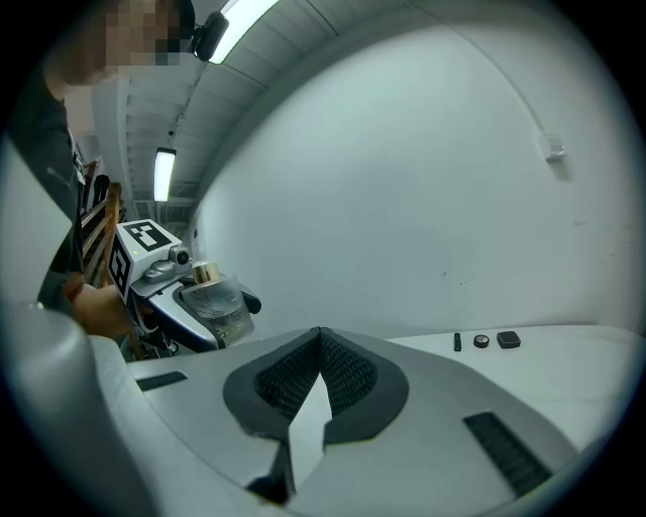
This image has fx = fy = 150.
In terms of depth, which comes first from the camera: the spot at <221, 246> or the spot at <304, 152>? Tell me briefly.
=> The spot at <304, 152> sits closer.
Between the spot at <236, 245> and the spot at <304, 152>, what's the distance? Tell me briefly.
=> That's roughly 91.9 centimetres.
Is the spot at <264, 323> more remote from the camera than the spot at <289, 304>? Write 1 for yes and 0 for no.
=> 1
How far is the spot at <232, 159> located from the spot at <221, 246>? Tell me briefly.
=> Looks like 87.5 centimetres.
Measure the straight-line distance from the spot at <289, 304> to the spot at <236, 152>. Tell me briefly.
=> ~137.7 centimetres
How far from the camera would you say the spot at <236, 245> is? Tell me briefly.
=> Around 118.7 centimetres.
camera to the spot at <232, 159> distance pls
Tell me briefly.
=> Roughly 115.8 centimetres from the viewpoint.
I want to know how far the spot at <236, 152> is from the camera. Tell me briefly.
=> The depth is 111.2 centimetres.
